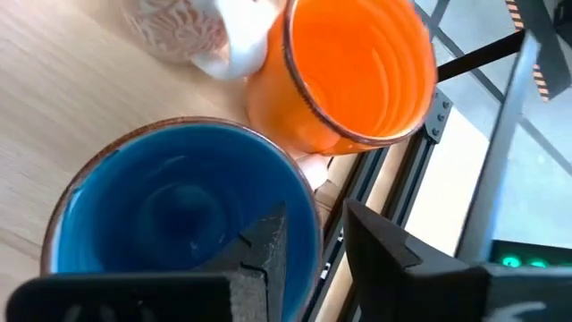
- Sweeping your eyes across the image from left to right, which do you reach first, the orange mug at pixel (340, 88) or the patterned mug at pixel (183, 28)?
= the patterned mug
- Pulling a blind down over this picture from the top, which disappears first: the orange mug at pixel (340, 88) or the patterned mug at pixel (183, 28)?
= the patterned mug
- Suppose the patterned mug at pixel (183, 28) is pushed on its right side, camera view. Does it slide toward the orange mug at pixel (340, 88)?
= no
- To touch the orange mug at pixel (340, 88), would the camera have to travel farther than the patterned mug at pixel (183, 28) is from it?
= yes
